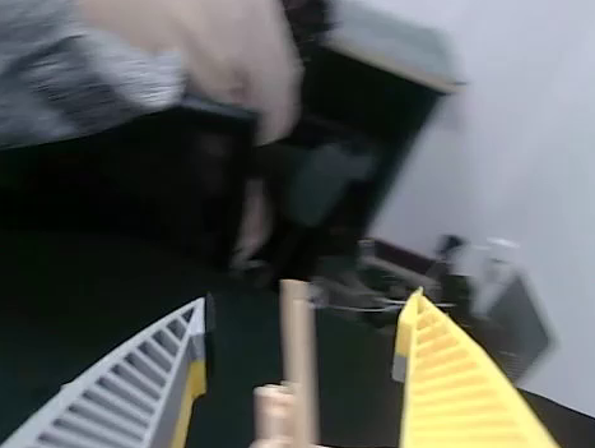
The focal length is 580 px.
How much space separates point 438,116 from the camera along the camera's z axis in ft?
5.409

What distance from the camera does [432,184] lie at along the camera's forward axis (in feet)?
5.724

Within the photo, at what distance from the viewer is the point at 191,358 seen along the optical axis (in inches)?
4.43

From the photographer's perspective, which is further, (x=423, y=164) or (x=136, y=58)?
(x=423, y=164)

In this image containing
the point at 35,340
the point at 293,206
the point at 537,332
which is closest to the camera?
the point at 35,340

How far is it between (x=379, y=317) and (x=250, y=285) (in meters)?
1.157

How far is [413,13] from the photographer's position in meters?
1.554

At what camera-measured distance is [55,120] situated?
41.2 centimetres

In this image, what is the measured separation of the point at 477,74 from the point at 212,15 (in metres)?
1.201

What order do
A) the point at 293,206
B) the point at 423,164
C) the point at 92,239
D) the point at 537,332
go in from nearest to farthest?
the point at 92,239 < the point at 293,206 < the point at 537,332 < the point at 423,164

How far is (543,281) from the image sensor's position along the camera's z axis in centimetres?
136.3

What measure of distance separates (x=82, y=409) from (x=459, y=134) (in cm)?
165.5

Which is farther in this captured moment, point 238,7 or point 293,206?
point 293,206

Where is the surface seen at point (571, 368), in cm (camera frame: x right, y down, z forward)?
(53.0, 27.9, 118.9)

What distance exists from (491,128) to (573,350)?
65.0cm

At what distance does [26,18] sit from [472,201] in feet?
4.995

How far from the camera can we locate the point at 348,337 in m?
0.537

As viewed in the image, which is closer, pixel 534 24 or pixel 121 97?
pixel 121 97

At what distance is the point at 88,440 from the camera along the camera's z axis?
0.084 metres

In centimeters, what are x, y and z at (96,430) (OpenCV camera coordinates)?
(-3.0, 3.1, 8.6)

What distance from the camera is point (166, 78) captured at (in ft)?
1.444

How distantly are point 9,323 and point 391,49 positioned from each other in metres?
1.189

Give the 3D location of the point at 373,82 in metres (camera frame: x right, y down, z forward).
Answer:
(0.199, -0.370, 1.529)
